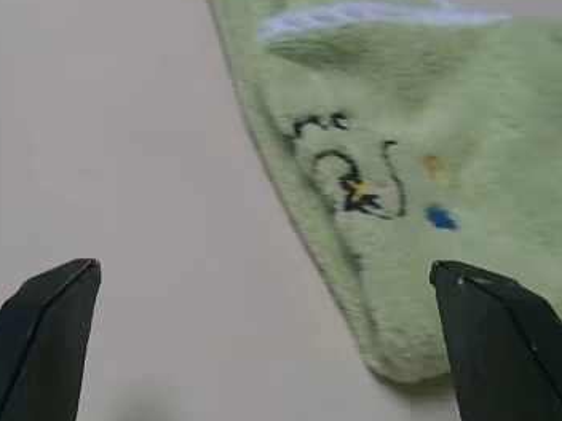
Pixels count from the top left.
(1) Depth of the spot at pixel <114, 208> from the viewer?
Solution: 183mm
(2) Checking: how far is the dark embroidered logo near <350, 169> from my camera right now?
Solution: 206mm
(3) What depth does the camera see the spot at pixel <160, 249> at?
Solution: 177mm
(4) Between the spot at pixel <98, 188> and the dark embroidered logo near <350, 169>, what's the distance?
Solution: 80mm
